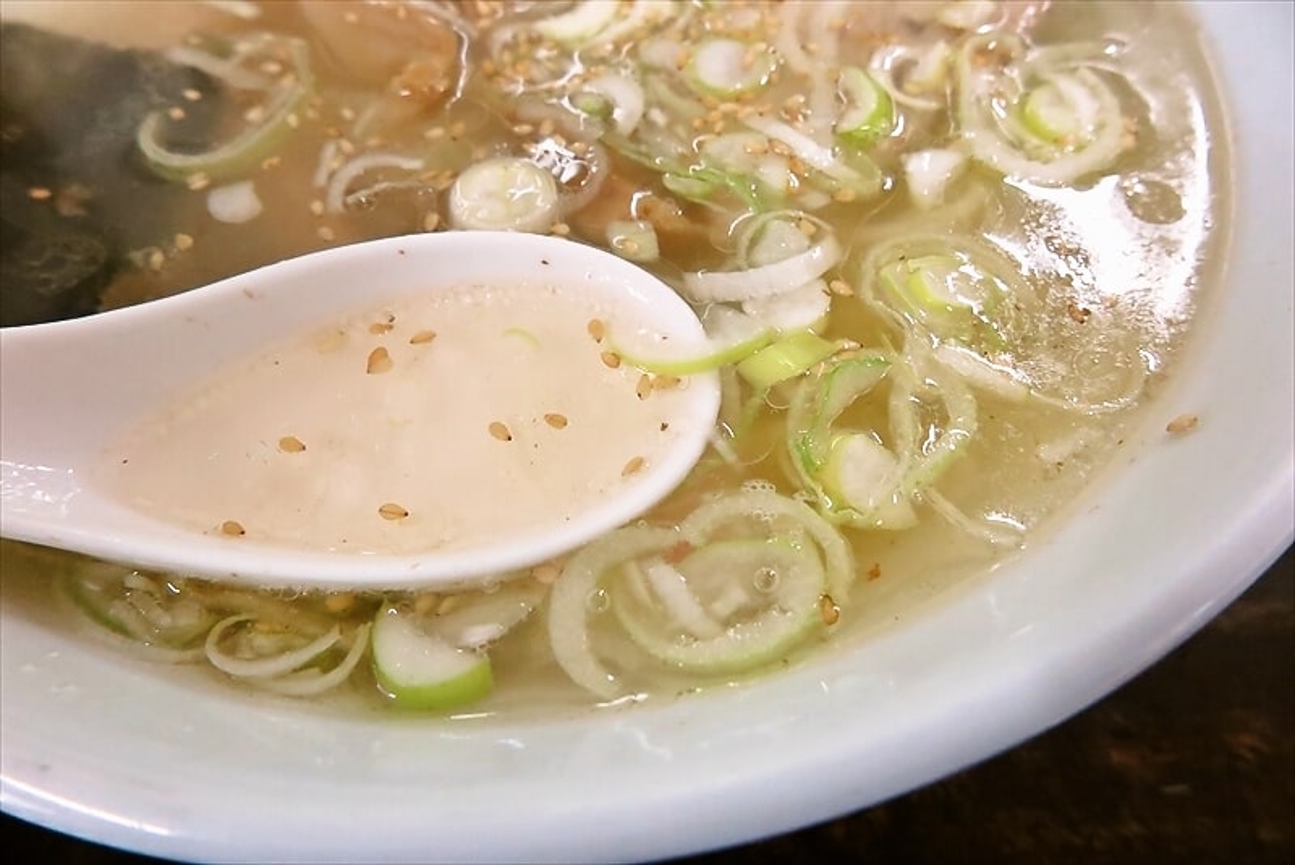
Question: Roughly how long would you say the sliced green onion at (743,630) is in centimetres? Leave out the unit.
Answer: 2.2

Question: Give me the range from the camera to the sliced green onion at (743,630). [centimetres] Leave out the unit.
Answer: 15.3

